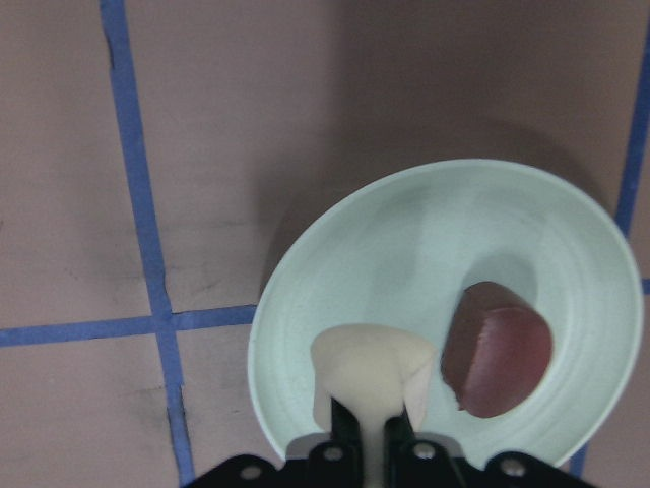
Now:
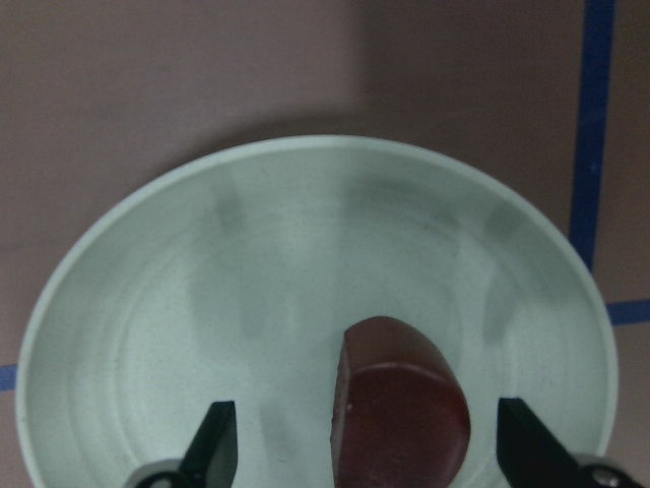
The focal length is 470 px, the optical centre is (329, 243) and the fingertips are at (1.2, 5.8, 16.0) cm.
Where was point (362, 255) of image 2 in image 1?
[477, 239]
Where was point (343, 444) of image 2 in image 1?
[472, 362]
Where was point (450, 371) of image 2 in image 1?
[539, 316]
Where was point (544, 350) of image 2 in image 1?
[591, 309]
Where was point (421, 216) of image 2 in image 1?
[520, 213]
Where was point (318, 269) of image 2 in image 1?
[446, 247]
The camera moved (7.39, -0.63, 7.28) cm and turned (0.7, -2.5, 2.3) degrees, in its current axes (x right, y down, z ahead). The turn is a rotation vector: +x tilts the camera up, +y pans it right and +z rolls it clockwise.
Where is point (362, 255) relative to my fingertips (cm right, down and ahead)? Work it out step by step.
In image 1: (477, 239)
Lens distortion: small
Corrected for the turn = (477, 239) rotated by (-0.7, 2.5, -2.3) degrees = (500, 238)
Shift in x = 500 - 362 = 138 px
Pixels from centre = 500 - 329 = 171 px
Depth = (focal length * move right - pixels from centre * move ahead) / shift = (470 * 7.39 - 171 * 7.28) / 138 = (3473.3 - 1244.88) / 138 = 2228.42 / 138 = 16.1 cm
Right of the camera = (x - centre x) * depth / focal length = (362 - 329) * 16.1 / 470 = 1.1 cm
Down from the camera = (y - centre y) * depth / focal length = (255 - 243) * 16.1 / 470 = 0.4 cm
From the fingertips = (right, down, depth) - fingertips = (1.1, 0.4, 16.1) - (1.2, 5.8, 16.0) = (-0.1, -5.4, 0.1) cm
Between the fingers? no
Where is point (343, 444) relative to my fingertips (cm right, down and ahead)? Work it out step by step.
In image 1: (472, 362)
Lens distortion: small
Corrected for the turn = (472, 362) rotated by (-0.7, 2.5, -2.3) degrees = (500, 364)
Shift in x = 500 - 343 = 157 px
Pixels from centre = 500 - 329 = 171 px
Depth = (focal length * move right - pixels from centre * move ahead) / shift = (470 * 7.39 - 171 * 7.28) / 157 = (3473.3 - 1244.88) / 157 = 2228.42 / 157 = 14.2 cm
Right of the camera = (x - centre x) * depth / focal length = (343 - 329) * 14.2 / 470 = 0.4 cm
Down from the camera = (y - centre y) * depth / focal length = (444 - 243) * 14.2 / 470 = 6.1 cm
From the fingertips = (right, down, depth) - fingertips = (0.4, 6.1, 14.2) - (1.2, 5.8, 16.0) = (-0.8, 0.3, -1.8) cm
Between the fingers? yes
